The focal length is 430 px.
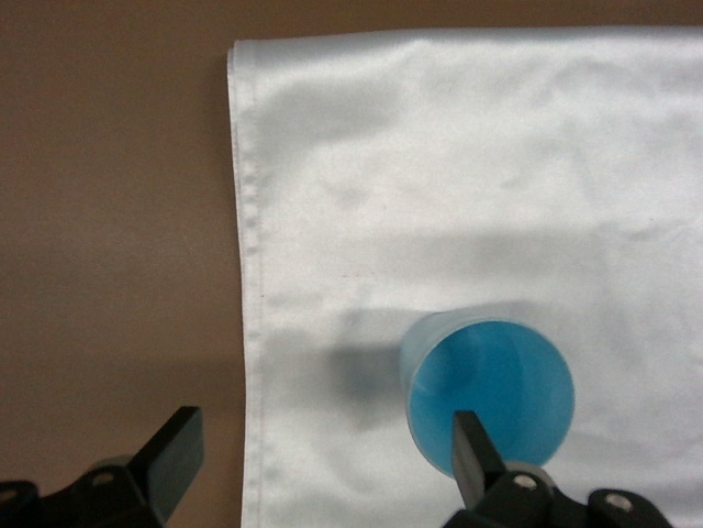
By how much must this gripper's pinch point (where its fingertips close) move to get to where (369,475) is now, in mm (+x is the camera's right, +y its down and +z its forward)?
(19, 66, 99)

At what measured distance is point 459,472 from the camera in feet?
0.454

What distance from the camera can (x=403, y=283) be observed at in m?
0.265

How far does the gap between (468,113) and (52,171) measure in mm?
254

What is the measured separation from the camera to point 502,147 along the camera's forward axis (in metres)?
0.264

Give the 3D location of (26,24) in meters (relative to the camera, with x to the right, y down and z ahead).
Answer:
(-0.193, -0.143, 0.250)

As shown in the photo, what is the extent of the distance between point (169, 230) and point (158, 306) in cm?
4.7

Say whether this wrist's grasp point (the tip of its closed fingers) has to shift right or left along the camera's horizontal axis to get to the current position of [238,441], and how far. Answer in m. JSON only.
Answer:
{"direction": "left", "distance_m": 0.062}

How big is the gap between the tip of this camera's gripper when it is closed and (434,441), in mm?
73

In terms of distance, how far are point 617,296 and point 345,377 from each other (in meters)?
0.184

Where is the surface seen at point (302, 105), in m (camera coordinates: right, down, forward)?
(-0.030, -0.094, 0.243)

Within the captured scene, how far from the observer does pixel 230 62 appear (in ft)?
0.760

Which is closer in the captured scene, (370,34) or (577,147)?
(370,34)

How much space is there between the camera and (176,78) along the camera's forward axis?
256 mm

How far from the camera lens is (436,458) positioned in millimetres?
192

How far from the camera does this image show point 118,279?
25.8cm

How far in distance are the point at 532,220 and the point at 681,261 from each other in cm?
10.5

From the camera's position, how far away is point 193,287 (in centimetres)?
26.1

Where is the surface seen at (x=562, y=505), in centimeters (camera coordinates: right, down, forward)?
(5.1, 5.8, 10.3)

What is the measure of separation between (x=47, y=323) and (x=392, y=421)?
8.63 inches

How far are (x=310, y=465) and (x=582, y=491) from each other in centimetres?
17.6

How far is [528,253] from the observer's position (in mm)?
270

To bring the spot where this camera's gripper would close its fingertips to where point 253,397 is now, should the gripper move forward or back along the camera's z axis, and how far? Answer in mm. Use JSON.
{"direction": "forward", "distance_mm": 99}
